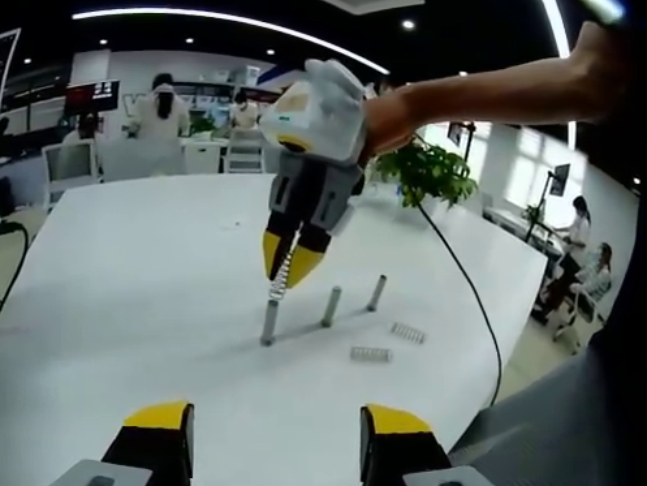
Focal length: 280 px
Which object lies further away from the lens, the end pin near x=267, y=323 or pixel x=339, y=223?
end pin near x=267, y=323

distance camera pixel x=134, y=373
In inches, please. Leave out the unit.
8.1

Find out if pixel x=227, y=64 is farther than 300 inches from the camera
No.

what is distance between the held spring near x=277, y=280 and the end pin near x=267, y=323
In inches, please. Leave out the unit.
2.1

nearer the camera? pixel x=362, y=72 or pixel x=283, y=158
pixel x=283, y=158

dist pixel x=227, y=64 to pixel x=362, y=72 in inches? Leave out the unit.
115.8

